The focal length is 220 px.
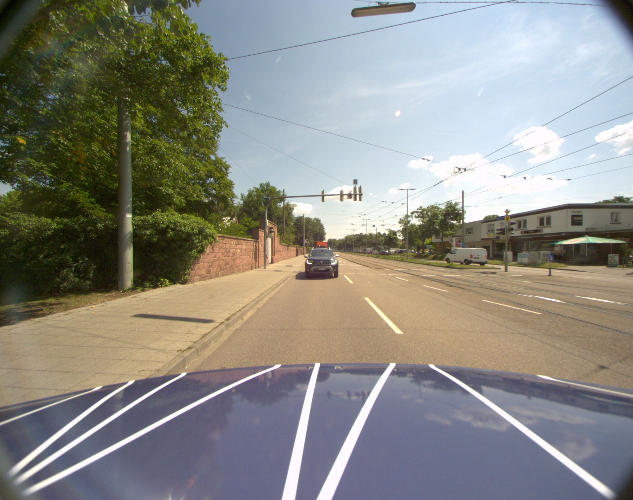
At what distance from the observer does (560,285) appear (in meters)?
10.8

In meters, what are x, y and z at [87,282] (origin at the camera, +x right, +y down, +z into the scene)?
(-7.16, 0.94, 6.91)

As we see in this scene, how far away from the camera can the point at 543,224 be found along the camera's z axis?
33.0 m

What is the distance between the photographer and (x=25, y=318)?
4627mm

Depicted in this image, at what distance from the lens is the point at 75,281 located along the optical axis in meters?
6.75

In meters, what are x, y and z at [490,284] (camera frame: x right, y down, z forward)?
(8.67, 1.59, 11.14)

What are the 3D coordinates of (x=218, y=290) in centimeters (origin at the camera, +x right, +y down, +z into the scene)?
(-360, 136, 805)

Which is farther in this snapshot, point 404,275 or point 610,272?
point 610,272

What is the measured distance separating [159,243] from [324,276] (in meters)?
8.31

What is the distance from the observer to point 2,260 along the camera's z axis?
7026 millimetres

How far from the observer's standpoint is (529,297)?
314 inches

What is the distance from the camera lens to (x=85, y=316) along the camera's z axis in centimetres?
476

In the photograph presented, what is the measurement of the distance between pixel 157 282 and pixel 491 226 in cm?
4651

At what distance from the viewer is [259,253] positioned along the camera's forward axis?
1679cm

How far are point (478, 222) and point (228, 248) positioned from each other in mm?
45121

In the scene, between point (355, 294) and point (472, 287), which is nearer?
point (355, 294)

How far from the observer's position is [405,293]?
8.33 m

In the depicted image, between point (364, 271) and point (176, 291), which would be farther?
point (364, 271)

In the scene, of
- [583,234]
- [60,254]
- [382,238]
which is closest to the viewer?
[60,254]

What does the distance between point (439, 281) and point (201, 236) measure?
1173cm

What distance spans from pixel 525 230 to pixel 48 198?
5087cm

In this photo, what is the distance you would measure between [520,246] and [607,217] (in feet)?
33.7

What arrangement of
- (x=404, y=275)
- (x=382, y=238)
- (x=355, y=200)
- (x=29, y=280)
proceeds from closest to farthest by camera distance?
(x=29, y=280), (x=404, y=275), (x=355, y=200), (x=382, y=238)
